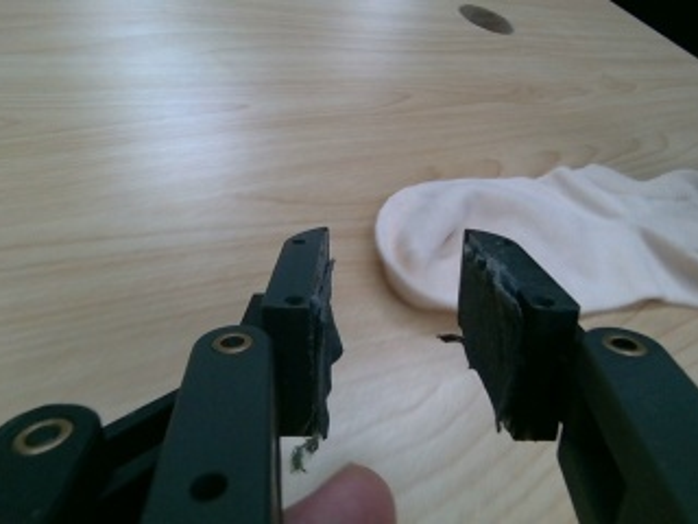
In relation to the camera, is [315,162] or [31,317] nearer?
[31,317]

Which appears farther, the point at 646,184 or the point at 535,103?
the point at 535,103

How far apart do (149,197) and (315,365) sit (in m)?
0.121

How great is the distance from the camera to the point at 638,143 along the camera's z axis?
0.313 m

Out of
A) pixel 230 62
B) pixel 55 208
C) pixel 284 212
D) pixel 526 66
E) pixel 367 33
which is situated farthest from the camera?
pixel 526 66

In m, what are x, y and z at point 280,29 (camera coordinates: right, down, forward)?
(-0.041, -0.138, 0.280)

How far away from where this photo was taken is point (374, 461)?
13.2cm

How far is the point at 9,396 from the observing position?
0.118m

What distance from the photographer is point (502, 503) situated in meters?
0.134

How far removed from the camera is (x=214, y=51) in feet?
0.806

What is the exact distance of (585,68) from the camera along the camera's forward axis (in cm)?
37.7

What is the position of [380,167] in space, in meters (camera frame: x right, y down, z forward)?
(0.015, -0.044, 0.220)

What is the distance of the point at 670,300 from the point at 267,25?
259 mm

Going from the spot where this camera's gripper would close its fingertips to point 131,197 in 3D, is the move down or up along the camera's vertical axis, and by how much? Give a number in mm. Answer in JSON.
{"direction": "up", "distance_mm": 31}

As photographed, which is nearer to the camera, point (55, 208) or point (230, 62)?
point (55, 208)

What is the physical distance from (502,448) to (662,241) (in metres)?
0.155

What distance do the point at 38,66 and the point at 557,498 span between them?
0.255 m

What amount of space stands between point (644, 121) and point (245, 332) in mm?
370

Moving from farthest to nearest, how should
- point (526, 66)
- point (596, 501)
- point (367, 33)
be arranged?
point (526, 66) → point (367, 33) → point (596, 501)

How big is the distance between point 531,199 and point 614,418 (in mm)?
183

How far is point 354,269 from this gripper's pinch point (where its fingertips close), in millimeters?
62

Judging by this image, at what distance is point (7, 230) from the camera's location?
0.484ft

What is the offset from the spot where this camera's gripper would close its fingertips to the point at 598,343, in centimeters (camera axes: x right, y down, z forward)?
(2.8, 0.5, -4.2)

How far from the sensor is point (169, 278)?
0.152m

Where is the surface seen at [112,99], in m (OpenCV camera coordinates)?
(-0.101, -0.069, 0.200)

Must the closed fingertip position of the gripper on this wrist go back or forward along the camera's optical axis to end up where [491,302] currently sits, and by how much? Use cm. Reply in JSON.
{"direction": "back", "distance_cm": 2.4}

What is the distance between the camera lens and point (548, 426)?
7.9 centimetres
